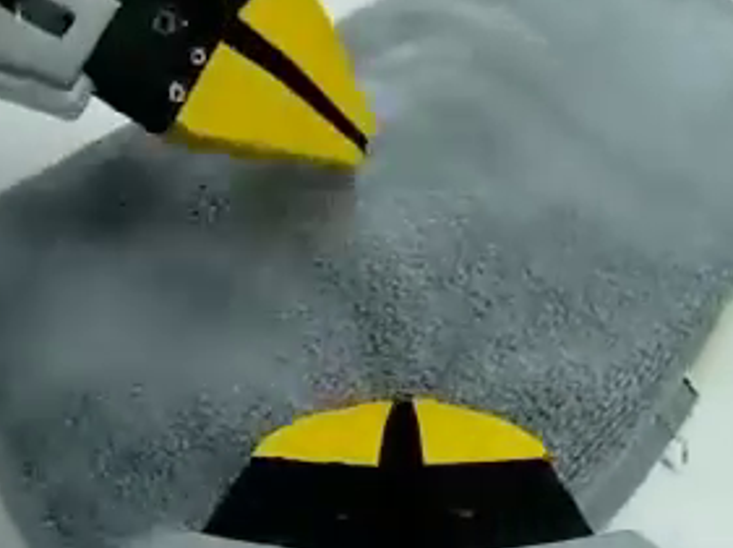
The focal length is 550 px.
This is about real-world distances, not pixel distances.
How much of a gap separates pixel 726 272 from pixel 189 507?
162 mm

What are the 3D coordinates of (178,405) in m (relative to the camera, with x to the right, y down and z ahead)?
(-0.047, 0.035, 0.131)

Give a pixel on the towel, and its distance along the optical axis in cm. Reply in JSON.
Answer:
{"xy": [564, 150], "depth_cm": 17.1}

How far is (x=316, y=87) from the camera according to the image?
0.12 meters

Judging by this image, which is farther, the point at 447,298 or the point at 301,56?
the point at 447,298

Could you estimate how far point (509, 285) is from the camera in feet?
0.48

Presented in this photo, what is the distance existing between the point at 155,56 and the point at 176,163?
7.6cm

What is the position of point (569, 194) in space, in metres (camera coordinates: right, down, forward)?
(0.063, -0.023, 0.162)

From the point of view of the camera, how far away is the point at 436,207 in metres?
0.16

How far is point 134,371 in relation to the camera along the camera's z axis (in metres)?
0.14

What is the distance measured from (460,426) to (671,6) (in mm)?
238

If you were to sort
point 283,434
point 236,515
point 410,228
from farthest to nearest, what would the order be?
point 410,228, point 283,434, point 236,515

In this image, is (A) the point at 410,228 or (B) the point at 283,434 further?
(A) the point at 410,228

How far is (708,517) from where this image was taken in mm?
112

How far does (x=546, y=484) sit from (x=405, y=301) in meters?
0.07

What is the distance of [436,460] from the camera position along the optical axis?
0.297 feet

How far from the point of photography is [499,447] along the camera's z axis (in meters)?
0.09

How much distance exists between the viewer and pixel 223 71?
10.9cm
